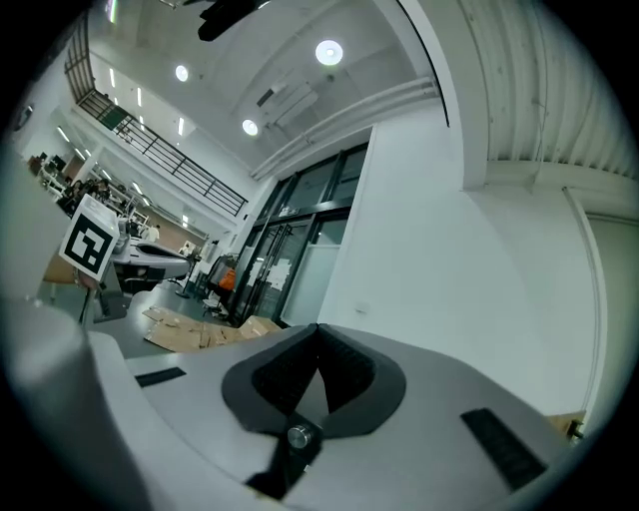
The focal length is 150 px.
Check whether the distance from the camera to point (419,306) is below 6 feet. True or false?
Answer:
true
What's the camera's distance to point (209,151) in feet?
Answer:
12.6
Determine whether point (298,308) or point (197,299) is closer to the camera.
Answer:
point (298,308)
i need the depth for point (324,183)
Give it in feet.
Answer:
10.2
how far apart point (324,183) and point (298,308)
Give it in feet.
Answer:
8.5
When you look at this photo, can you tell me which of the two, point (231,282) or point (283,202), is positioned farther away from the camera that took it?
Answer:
point (283,202)
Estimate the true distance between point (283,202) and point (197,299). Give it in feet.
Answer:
11.4
